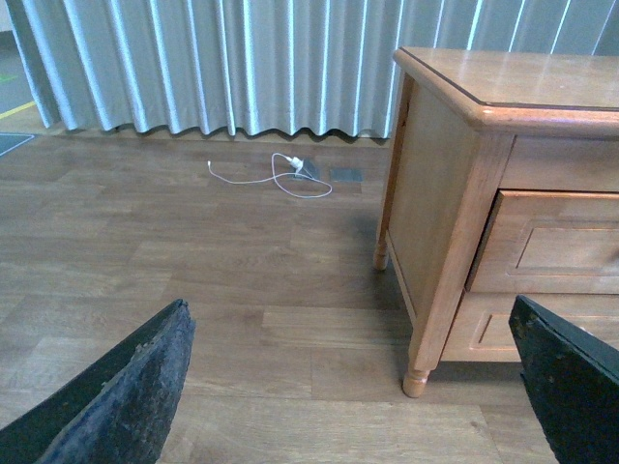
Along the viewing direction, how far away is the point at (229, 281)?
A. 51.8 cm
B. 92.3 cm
B. 92.3 cm
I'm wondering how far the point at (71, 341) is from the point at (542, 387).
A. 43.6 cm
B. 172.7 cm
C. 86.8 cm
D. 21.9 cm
C. 86.8 cm
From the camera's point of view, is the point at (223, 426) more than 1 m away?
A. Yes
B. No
B. No
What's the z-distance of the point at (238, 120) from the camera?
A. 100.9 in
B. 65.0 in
B. 65.0 in
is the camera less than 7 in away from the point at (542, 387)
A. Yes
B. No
A. Yes
